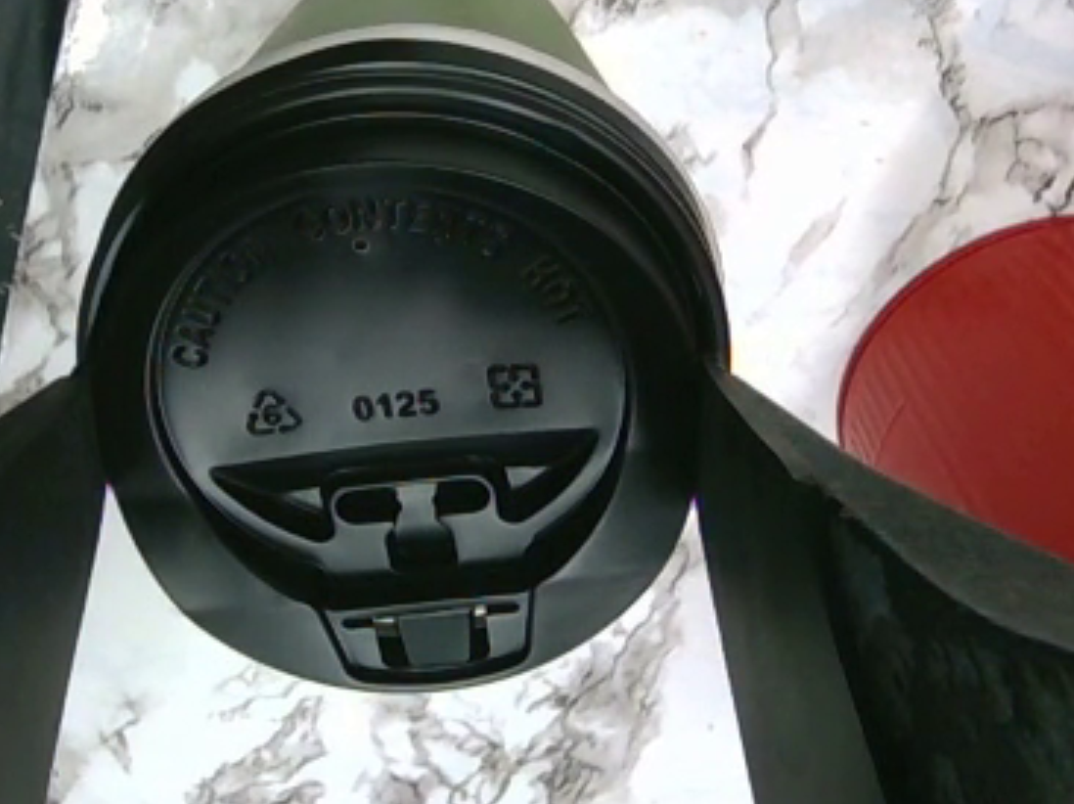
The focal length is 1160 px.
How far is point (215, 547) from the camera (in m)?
0.151
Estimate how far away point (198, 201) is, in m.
0.133
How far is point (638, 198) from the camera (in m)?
0.140
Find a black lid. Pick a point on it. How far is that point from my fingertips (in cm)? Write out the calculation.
Where the fingertips would meet: at (401, 399), depth ≈ 14.9 cm
Black lid: at (403, 306), depth ≈ 14.0 cm
Forward = object depth - fingertip depth = 14.0 - 14.9 = -0.9 cm
Right of the fingertips ≈ 0.1 cm
Down from the fingertips ≈ -1.2 cm
Straight-line distance = √(forward² + right² + down²) = √((-0.9)² + 0.1² + (-1.2)²) = 1.5 cm
